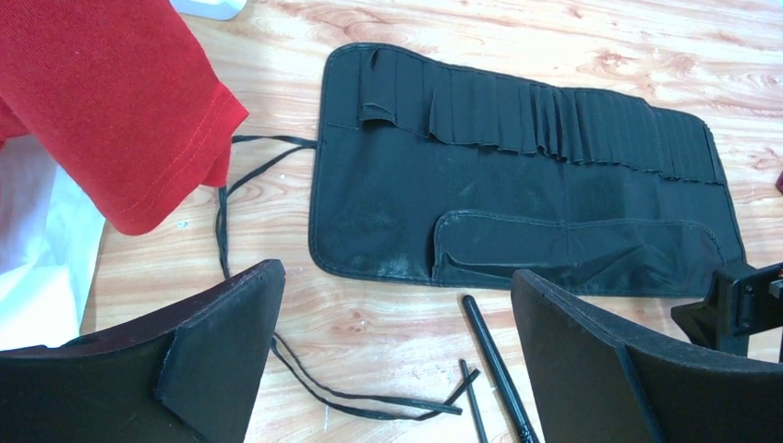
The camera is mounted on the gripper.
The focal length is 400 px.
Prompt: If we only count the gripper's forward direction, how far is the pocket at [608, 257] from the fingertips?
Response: Around 13.6 cm to go.

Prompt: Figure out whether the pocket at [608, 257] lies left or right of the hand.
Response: That's right.

